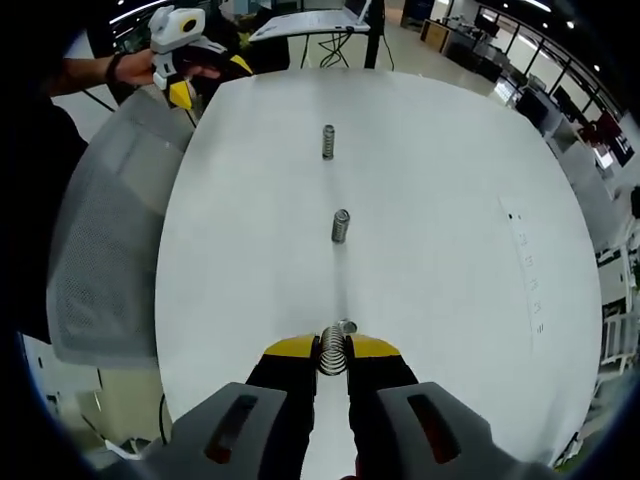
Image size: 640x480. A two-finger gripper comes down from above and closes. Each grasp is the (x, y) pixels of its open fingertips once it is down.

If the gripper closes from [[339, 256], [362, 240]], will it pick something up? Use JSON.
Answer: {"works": false, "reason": "slips"}

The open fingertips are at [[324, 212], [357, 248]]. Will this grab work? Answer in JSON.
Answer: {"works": true}

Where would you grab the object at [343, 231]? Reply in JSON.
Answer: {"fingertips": [[322, 226], [356, 233]]}

